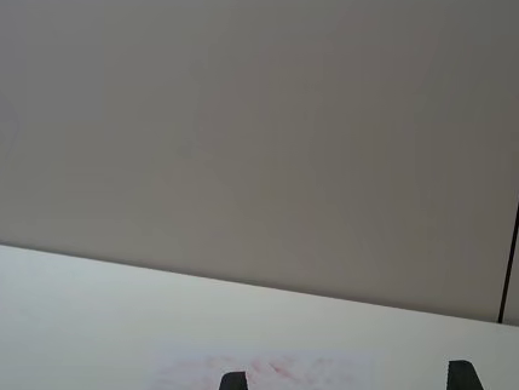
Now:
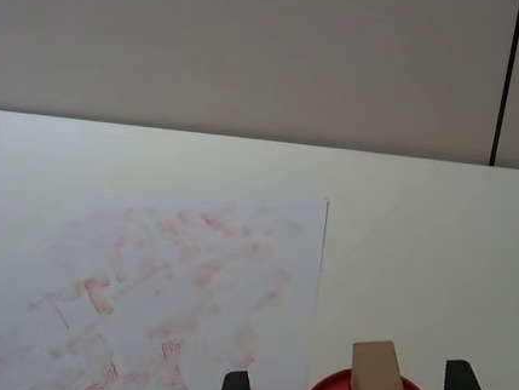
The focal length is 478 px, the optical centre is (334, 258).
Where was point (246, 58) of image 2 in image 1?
[303, 233]
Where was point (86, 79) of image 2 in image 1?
[165, 240]
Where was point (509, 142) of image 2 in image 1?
[516, 301]
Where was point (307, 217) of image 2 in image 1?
[358, 368]
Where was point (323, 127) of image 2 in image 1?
[362, 287]
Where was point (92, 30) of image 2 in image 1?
[178, 205]
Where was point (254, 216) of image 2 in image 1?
[314, 366]
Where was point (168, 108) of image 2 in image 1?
[232, 265]
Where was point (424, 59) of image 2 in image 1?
[446, 242]
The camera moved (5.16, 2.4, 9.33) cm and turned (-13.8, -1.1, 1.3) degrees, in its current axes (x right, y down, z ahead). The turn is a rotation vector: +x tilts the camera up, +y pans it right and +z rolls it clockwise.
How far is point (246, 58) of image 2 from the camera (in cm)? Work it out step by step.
Same point in image 1: (303, 233)
Lens distortion: small
With the camera's turn undone = (303, 233) rotated by (13.8, 1.1, -1.3) degrees = (309, 114)
Parallax in x = 309 − 246 = 63 px
Pixels from centre = 309 − 334 = -25 px
Depth = (focal length × move right − pixels from centre × move ahead) ÷ parallax = (478 × 5.16 − (-25) × 9.33) ÷ 63 = (2466.48 − (-233.25)) ÷ 63 = 2699.73 ÷ 63 = 42.9 cm
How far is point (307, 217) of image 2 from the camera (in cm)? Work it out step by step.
Same point in image 1: (358, 368)
Lens distortion: small
With the camera's turn undone = (358, 368) rotated by (13.8, 1.1, -1.3) degrees = (368, 250)
Parallax in x = 368 − 307 = 61 px
Pixels from centre = 368 − 334 = 34 px
Depth = (focal length × move right − pixels from centre × move ahead) ÷ parallax = (478 × 5.16 − 34 × 9.33) ÷ 61 = (2466.48 − 317.22) ÷ 61 = 2149.26 ÷ 61 = 35.2 cm
